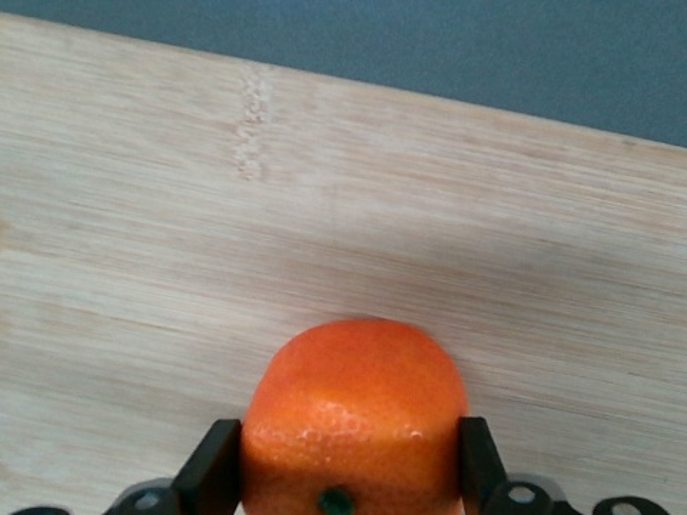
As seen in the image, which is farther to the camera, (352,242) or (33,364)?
(33,364)

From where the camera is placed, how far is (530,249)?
0.556 ft

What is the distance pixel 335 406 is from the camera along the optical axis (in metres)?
0.139

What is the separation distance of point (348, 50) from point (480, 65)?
0.041m

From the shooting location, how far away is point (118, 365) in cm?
20.3

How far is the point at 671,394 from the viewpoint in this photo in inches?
6.93

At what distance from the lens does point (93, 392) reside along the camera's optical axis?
0.681 feet

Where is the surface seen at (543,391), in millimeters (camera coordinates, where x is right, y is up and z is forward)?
(67, -45, 182)

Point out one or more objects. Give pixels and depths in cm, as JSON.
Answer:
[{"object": "orange", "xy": [351, 444], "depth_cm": 13.5}]

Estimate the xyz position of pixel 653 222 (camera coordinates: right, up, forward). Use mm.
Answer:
(95, 11, 162)

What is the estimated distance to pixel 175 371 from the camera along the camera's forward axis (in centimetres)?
20.0

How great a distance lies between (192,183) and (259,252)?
0.099 feet

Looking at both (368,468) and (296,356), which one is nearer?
(368,468)

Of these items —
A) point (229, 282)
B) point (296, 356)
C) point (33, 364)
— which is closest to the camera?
point (296, 356)

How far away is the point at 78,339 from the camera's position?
0.662 ft

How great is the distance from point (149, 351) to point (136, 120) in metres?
0.079

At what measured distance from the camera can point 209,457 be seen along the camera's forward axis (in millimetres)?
136

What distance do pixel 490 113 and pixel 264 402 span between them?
104 millimetres
